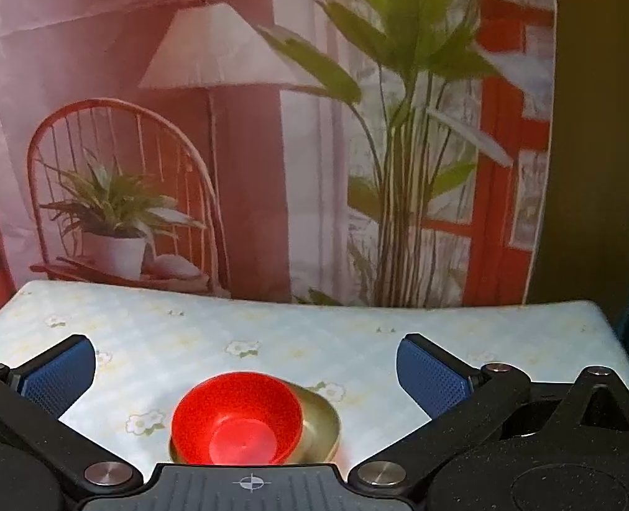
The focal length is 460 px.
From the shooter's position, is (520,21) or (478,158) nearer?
(520,21)

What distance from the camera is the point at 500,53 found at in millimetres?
546

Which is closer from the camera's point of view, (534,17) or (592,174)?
(534,17)

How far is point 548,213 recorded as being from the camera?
0.637 metres

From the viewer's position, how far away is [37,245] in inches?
33.38

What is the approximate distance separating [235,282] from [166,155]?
0.809 ft

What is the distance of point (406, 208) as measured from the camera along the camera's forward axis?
2.209 ft

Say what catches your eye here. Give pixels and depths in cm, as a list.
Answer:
- gold bowl (321, 422): 44.0 cm
- red bowl (238, 422): 43.9 cm

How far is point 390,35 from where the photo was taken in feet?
1.852

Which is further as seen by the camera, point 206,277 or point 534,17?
point 206,277

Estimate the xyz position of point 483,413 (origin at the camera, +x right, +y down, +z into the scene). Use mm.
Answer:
(31, 28, 77)

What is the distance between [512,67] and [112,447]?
675 millimetres

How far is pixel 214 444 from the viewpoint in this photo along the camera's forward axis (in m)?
0.416

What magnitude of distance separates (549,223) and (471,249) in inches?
5.15

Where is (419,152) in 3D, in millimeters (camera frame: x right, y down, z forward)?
(150, -141, 631)

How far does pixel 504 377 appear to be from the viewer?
0.297 ft

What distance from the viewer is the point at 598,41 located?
1.732 feet

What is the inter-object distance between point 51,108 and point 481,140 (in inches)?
27.78
